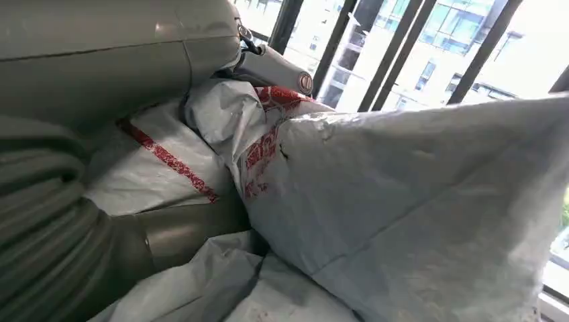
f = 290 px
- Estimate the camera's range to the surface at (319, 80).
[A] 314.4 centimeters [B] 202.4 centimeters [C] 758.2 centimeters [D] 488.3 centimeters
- A
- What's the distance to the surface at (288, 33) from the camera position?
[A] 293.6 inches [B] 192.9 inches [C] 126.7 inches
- C
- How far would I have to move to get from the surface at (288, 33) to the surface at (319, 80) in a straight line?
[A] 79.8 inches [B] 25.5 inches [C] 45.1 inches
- B
